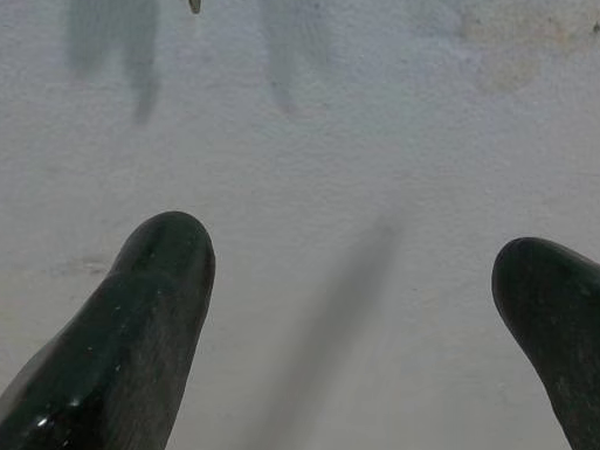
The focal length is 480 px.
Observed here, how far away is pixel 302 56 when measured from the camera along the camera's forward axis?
0.839ft

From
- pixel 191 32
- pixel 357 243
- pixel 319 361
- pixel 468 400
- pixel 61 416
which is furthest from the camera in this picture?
pixel 468 400

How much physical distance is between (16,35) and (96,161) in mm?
69

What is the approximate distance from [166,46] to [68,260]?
0.474 ft

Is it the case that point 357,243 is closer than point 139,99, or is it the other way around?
point 139,99

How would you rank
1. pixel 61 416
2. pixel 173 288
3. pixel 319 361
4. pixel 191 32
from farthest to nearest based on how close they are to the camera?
1. pixel 319 361
2. pixel 191 32
3. pixel 173 288
4. pixel 61 416

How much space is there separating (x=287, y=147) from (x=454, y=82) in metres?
0.106

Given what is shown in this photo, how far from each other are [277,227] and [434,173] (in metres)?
0.109

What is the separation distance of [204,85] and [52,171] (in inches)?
3.77

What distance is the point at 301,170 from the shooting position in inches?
11.49

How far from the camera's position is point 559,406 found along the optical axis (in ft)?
0.261

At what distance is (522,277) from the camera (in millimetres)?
92

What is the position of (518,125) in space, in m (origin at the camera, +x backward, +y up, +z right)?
(-0.299, 0.064, 0.141)

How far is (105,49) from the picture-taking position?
23.9cm

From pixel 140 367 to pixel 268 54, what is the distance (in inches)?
8.51

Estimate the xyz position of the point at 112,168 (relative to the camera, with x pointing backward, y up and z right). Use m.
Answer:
(-0.272, 0.031, -0.104)

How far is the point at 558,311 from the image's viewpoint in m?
0.079

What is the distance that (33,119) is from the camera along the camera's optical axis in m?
0.251

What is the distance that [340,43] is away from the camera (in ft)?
0.839

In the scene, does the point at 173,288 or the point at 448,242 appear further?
the point at 448,242

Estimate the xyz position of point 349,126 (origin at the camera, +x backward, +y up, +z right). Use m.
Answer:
(-0.282, 0.058, 0.029)

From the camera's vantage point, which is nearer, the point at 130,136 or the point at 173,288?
the point at 173,288

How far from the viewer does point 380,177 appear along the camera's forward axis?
304mm
